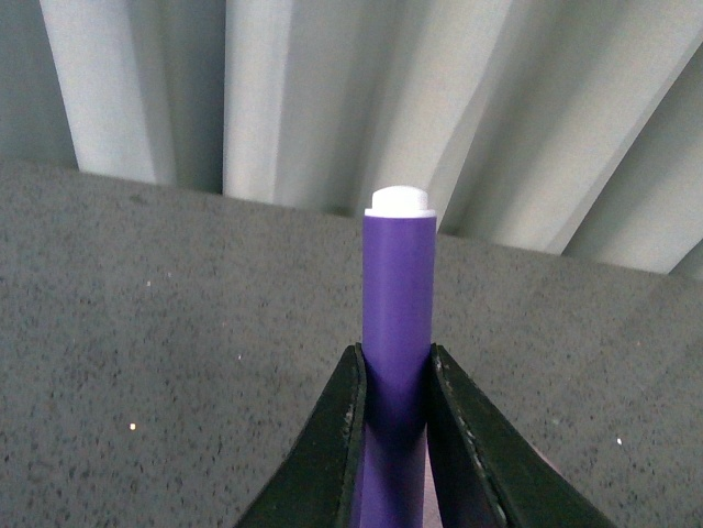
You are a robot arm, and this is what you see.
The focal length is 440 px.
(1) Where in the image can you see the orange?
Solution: This photo doesn't show any orange.
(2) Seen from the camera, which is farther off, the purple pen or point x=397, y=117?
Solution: point x=397, y=117
